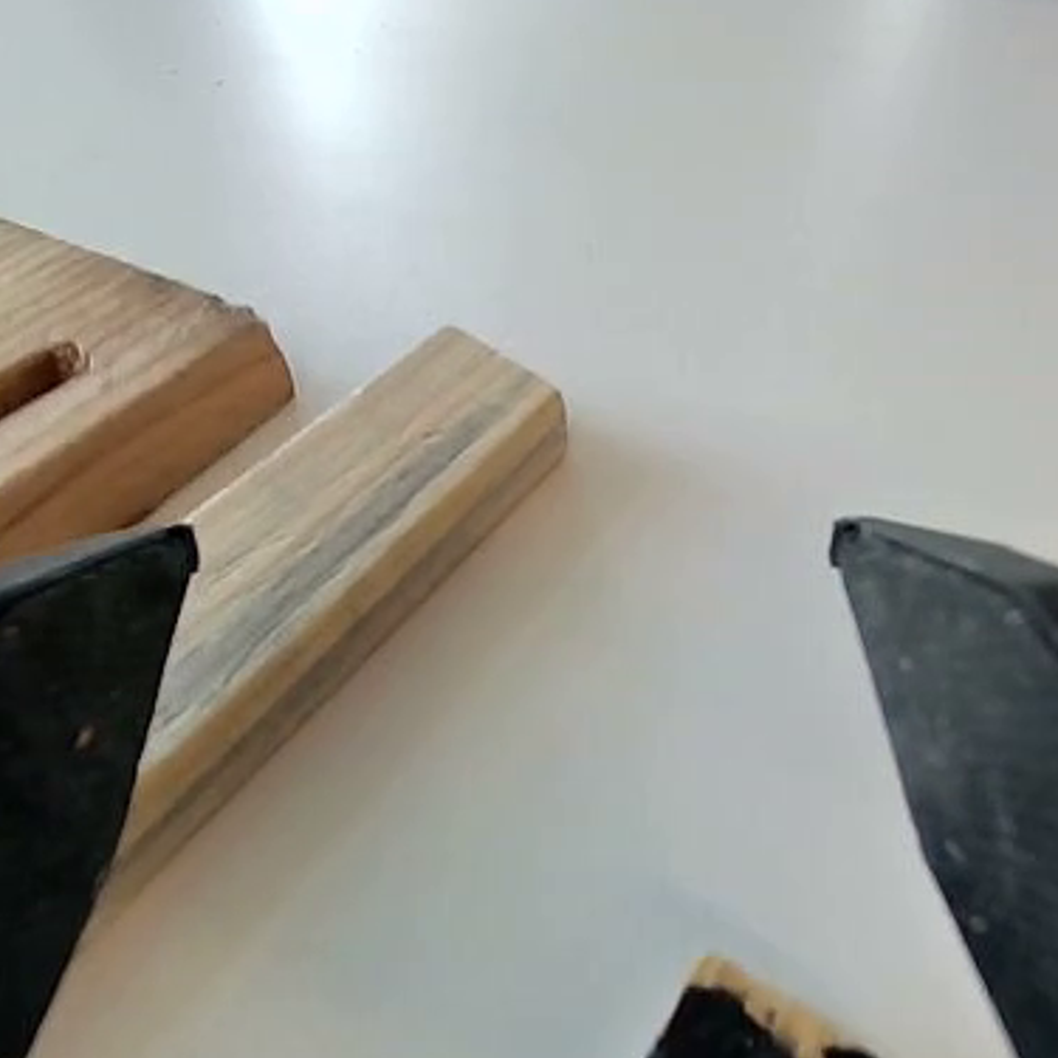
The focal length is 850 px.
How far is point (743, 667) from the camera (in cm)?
14.3
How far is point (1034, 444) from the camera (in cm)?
17.4
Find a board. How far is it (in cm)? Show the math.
Location: (339, 534)
Edge pixels: (192, 506), (358, 667)
Apparent span = √((358 - 192)² + (667 - 506)²) = 231 px
Actual span ≈ 4.2 cm
Distance = focal length · actual span / apparent span = 850 · 4.2 / 231 = 15.5 cm
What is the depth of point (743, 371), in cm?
19.7
